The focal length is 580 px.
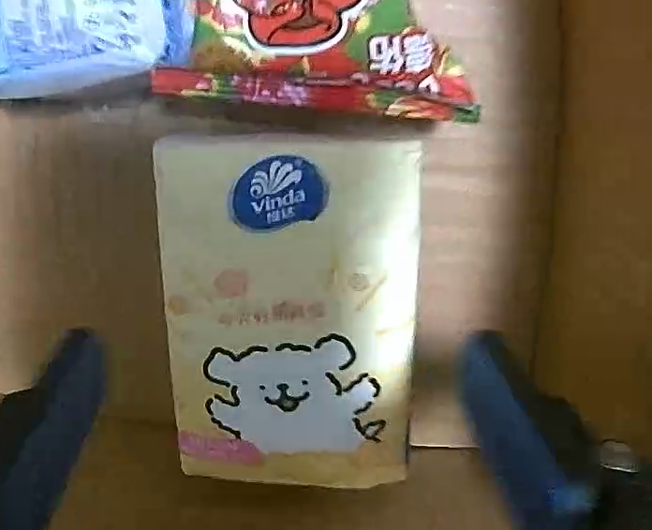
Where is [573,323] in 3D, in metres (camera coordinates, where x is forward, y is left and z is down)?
(0.152, -0.070, 0.018)

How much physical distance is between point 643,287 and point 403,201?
5.8cm

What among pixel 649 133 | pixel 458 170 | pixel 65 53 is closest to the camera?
pixel 649 133

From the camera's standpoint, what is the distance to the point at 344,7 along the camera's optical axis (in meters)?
0.124

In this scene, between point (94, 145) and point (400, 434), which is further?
point (94, 145)

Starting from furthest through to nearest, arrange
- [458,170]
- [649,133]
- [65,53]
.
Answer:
[458,170], [65,53], [649,133]

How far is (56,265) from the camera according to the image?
18.4 cm

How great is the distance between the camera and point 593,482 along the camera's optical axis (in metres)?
0.072

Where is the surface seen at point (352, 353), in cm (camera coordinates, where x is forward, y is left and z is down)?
(13.4, -0.6, 2.1)

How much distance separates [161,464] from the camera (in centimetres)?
17.7

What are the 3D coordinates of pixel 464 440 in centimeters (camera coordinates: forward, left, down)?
(19.1, -4.8, 6.2)

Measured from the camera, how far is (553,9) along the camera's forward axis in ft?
0.493

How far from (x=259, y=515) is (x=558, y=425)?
4.01 inches

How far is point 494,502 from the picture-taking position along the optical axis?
162 mm

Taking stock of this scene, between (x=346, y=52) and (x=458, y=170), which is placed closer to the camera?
(x=346, y=52)

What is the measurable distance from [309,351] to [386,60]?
0.070m

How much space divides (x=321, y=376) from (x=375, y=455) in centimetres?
2.7

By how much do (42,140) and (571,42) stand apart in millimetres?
169

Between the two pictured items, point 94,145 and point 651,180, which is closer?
point 651,180

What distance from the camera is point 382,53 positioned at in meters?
0.128

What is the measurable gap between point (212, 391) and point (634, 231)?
107 mm

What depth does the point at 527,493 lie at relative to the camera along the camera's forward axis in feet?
0.270

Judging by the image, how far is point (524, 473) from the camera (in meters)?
0.085
